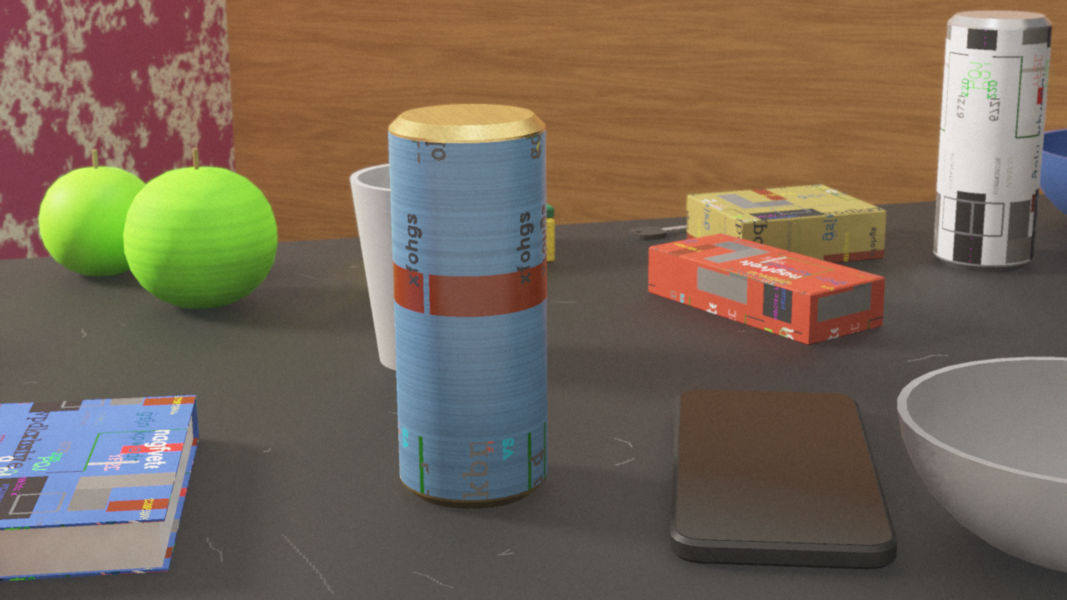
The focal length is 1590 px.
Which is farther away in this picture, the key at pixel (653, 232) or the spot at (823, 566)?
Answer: The key at pixel (653, 232).
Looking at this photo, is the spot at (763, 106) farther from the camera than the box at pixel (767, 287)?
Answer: Yes.
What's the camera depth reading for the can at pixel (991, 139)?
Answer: 82.8 centimetres.
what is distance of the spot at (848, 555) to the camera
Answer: 50.0 centimetres.
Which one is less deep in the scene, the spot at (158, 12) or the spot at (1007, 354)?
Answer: The spot at (1007, 354).
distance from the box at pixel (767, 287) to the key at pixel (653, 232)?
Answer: 19.2 centimetres.
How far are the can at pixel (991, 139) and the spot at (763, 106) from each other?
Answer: 331.2 centimetres.
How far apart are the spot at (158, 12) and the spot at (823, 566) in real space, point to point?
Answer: 416.6 centimetres.
